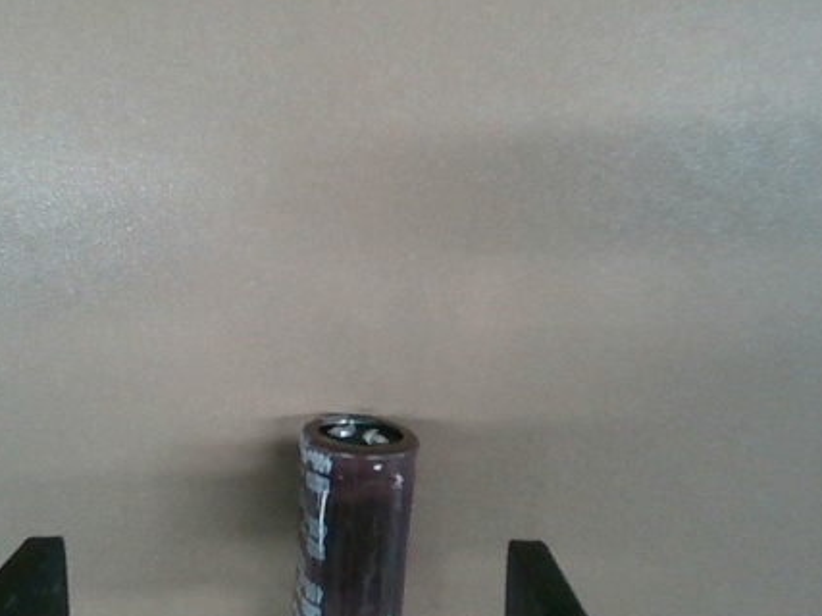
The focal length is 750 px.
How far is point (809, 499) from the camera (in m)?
0.202
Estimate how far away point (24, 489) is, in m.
0.209
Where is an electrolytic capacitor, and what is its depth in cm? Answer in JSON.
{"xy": [353, 551], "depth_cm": 17.7}
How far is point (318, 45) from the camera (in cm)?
18.9
